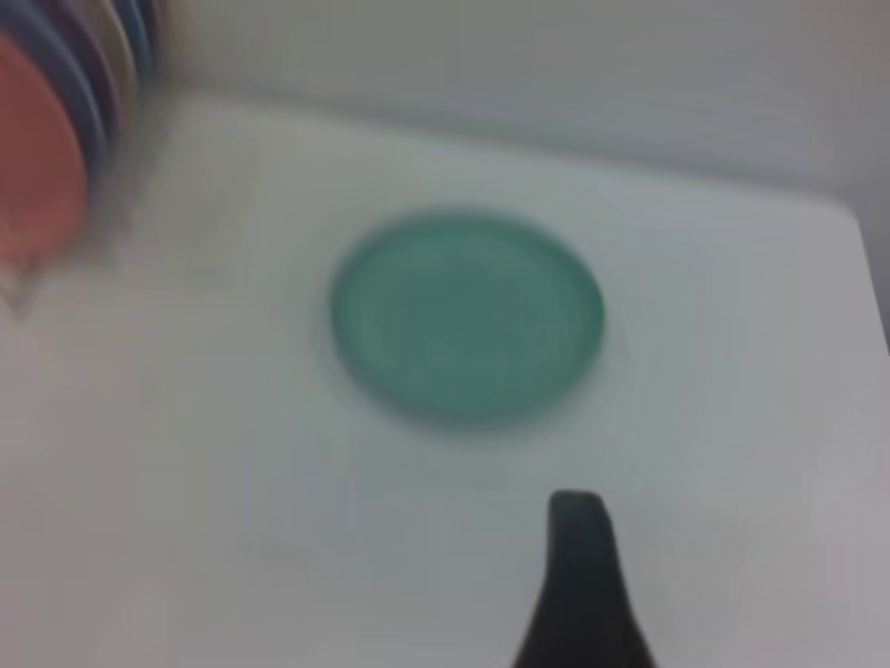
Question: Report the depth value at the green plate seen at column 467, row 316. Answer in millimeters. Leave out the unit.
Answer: 634

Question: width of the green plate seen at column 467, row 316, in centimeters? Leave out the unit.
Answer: 20.4

